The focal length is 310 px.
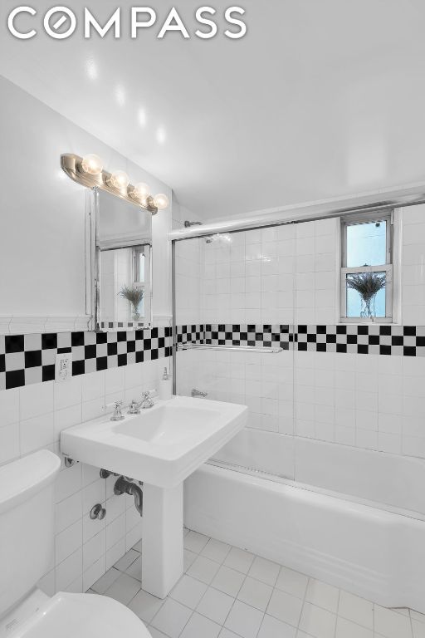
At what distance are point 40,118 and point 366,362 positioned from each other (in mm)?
2358

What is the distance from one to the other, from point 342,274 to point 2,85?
222cm

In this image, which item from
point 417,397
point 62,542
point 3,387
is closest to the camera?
point 3,387

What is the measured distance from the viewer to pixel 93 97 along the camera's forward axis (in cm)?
127

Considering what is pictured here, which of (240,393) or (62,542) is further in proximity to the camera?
(240,393)

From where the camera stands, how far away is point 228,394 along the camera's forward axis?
2244 millimetres

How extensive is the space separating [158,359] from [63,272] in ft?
2.77

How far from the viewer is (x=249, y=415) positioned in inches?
87.7

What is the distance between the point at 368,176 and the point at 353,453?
6.10 ft

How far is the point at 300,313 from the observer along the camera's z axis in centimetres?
237

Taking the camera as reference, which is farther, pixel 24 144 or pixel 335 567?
pixel 335 567

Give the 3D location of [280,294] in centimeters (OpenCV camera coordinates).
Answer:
(49, -18, 224)

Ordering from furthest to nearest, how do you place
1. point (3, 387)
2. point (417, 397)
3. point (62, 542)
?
point (417, 397)
point (62, 542)
point (3, 387)

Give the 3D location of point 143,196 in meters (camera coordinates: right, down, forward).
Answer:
(-0.39, -0.70, 1.77)

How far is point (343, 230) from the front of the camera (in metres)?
2.42

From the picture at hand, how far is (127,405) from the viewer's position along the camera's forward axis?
1.73 m

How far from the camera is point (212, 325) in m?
2.38

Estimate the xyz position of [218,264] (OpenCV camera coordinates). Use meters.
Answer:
(0.05, -0.41, 2.34)

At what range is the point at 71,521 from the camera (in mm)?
1418

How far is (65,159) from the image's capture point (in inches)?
54.1

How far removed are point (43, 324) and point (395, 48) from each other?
164 centimetres

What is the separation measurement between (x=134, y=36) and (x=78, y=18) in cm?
17

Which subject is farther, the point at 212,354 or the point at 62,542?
the point at 212,354
